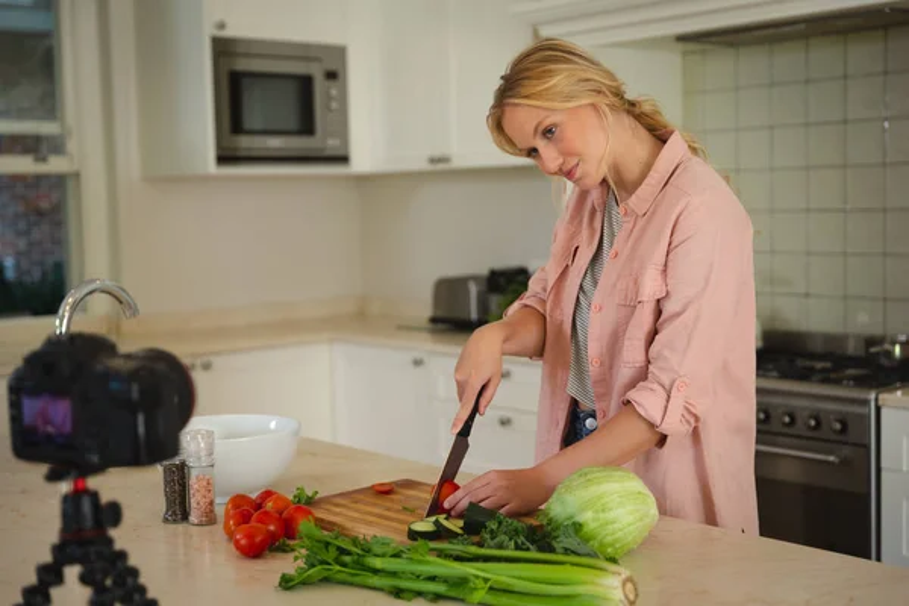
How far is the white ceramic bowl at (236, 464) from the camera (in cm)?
210.9
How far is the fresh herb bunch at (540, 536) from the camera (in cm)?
161.9
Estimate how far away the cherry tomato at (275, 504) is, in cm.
190.1
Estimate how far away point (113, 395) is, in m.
1.10
